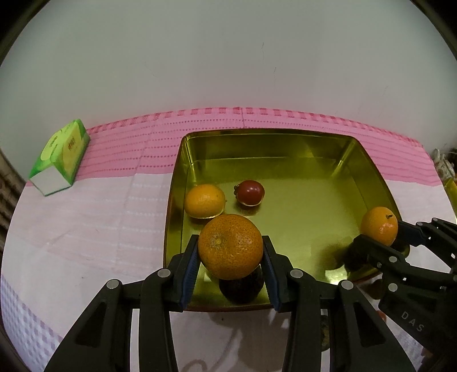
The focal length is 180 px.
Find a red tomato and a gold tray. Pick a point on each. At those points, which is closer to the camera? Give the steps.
Red tomato: pixel (250, 192), depth ≈ 17.6 cm
Gold tray: pixel (285, 134), depth ≈ 20.0 cm
Depths: 17.6 < 20.0
Answer: red tomato
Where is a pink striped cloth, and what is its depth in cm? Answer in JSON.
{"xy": [285, 117], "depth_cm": 28.9}
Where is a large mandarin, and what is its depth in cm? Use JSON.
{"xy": [230, 246], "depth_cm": 9.3}
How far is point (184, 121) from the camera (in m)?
0.282
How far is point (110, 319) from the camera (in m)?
0.043
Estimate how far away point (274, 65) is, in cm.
23.5
